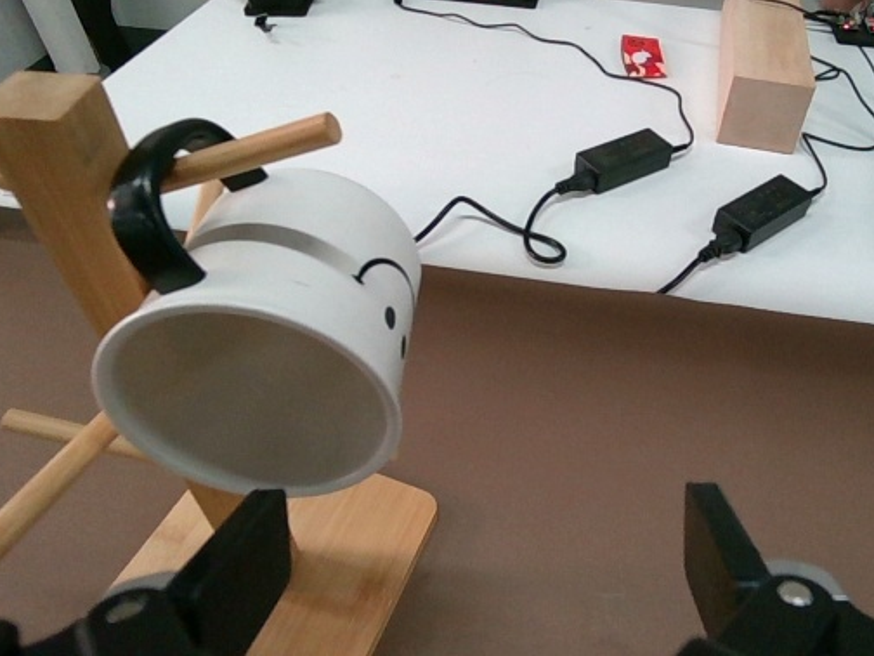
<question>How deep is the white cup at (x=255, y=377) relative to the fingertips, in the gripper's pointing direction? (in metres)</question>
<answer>0.074 m</answer>
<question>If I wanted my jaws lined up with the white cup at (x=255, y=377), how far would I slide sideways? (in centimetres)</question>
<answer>8.8 cm left</answer>
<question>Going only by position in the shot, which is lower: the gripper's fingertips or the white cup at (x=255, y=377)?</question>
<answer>the gripper's fingertips</answer>
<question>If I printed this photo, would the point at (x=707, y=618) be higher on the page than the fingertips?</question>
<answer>no</answer>
